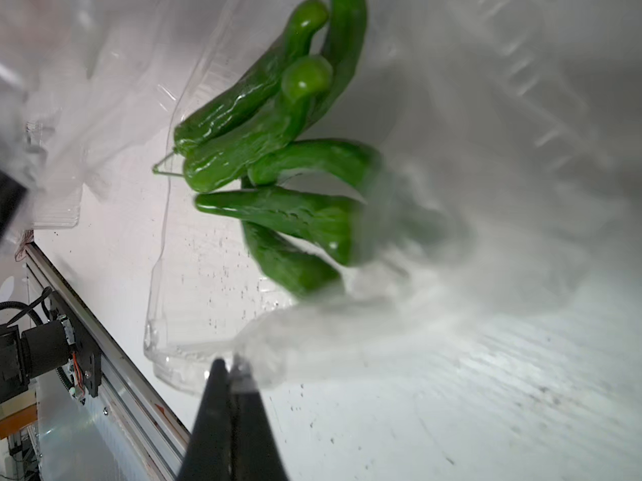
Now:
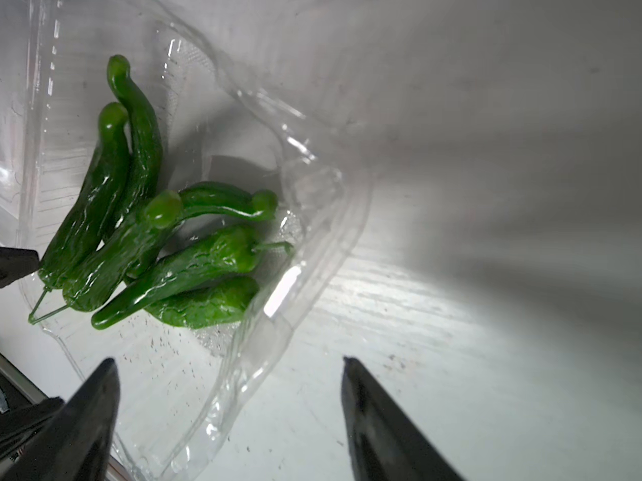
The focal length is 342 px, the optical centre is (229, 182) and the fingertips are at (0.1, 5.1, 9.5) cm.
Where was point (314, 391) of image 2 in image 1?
[430, 403]
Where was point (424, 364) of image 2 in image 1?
[587, 406]
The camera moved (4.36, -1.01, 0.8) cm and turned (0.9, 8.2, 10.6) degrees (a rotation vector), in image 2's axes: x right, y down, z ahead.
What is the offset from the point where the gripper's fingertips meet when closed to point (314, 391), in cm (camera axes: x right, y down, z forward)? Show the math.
In image 1: (430, 403)
Lens distortion: small
Without the rotation = (430, 403) rotated by (-0.9, -8.2, -10.6) degrees = (405, 360)
Parallax in x = 405 − 314 = 91 px
Pixels from centre = 405 − 229 = 176 px
Depth = (focal length × move right − pixels from centre × move ahead) / parallax = (342 × 4.36 − 176 × 0.8) / 91 = (1491.12 − 140.8) / 91 = 1350.32 / 91 = 14.8 cm
Right of the camera ≈ 3.7 cm
Down from the camera ≈ 8.5 cm
Offset = (right, down, depth) − fingertips = (3.7, 8.5, 14.8) − (0.1, 5.1, 9.5) = (3.6, 3.4, 5.3) cm
Between the fingers? no
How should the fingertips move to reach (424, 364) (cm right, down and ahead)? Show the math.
In image 1: (587, 406)
Lens distortion: small
Without the rotation = (587, 406) rotated by (-0.9, -8.2, -10.6) degrees = (529, 327)
Parallax in x = 529 − 424 = 105 px
Pixels from centre = 529 − 229 = 300 px
Depth = (focal length × move right − pixels from centre × move ahead) / parallax = (342 × 4.36 − 300 × 0.8) / 105 = (1491.12 − 240) / 105 = 1251.12 / 105 = 11.9 cm
Right of the camera ≈ 6.8 cm
Down from the camera ≈ 5.9 cm
Offset = (right, down, depth) − fingertips = (6.8, 5.9, 11.9) − (0.1, 5.1, 9.5) = (6.7, 0.8, 2.4) cm
Between the fingers? no
